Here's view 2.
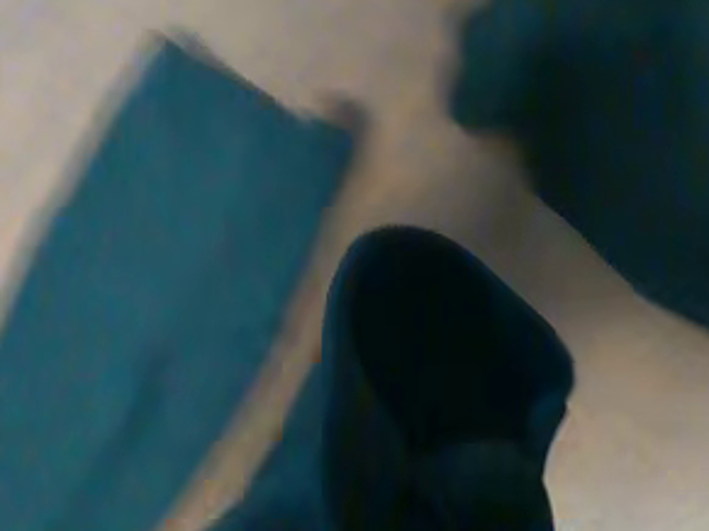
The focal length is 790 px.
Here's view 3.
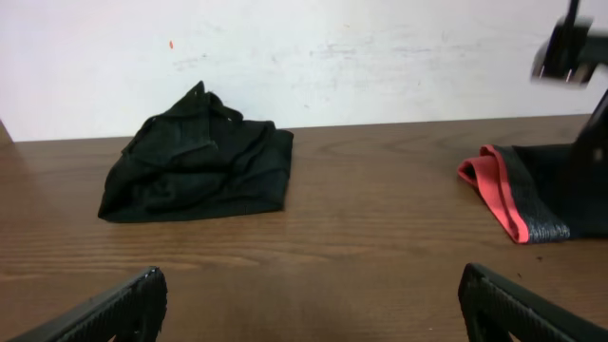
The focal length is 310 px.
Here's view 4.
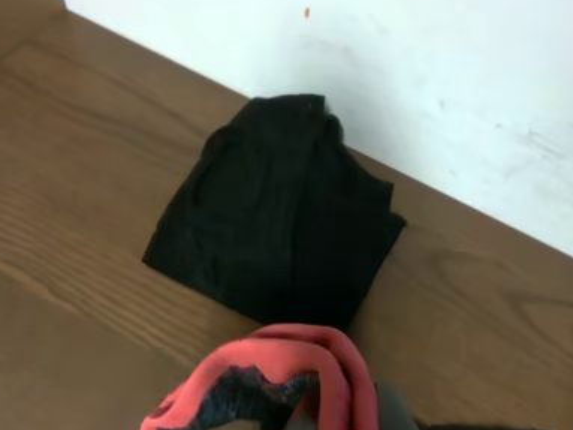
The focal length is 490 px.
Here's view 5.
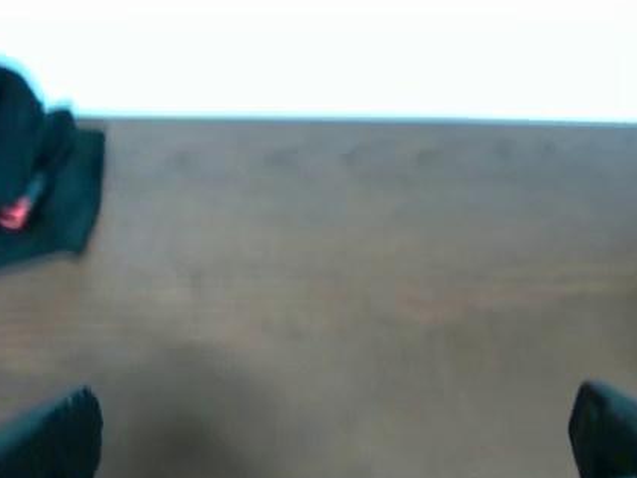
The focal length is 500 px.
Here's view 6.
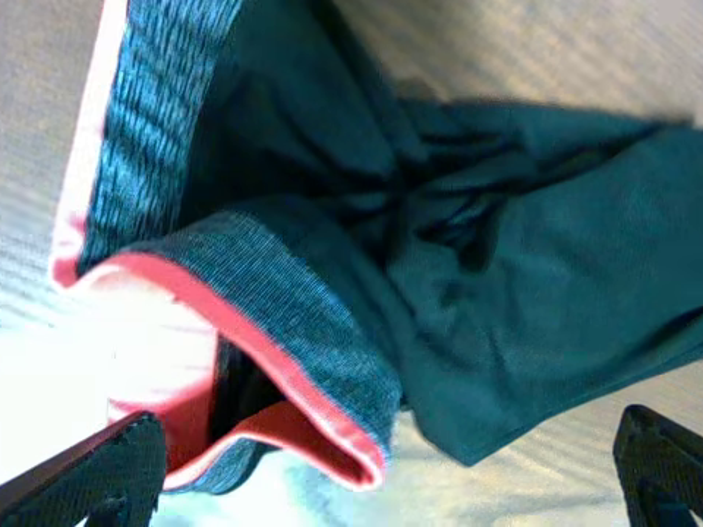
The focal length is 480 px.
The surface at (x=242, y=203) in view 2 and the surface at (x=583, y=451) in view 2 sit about 15cm from each other.
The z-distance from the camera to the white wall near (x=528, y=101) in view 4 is 48cm.
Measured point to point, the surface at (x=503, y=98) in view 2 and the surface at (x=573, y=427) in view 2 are 10cm apart.
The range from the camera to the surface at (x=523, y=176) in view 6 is 24cm.
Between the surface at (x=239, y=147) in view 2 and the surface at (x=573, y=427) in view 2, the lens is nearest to the surface at (x=573, y=427) in view 2.
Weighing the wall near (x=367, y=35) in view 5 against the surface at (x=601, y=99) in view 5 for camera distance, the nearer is the wall near (x=367, y=35) in view 5.
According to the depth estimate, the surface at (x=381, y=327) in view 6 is 20cm from the camera.
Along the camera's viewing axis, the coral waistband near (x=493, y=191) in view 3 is 39cm out.
